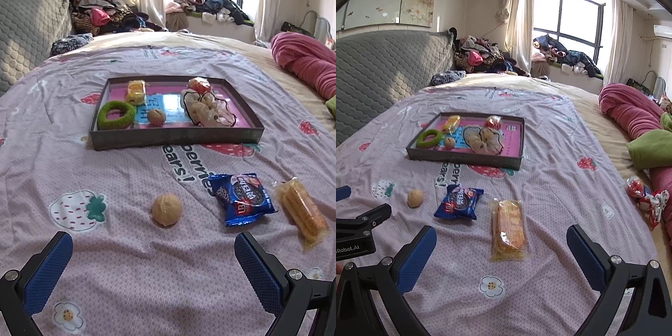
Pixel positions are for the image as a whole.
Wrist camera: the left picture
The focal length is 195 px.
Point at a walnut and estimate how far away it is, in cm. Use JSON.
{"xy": [167, 210], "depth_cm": 20.5}
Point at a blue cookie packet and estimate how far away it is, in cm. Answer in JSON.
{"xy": [244, 198], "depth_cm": 20.4}
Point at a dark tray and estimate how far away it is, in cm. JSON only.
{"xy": [177, 138], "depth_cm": 30.8}
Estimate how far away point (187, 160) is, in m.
0.293
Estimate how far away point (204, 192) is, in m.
0.246
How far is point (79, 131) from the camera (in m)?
0.342
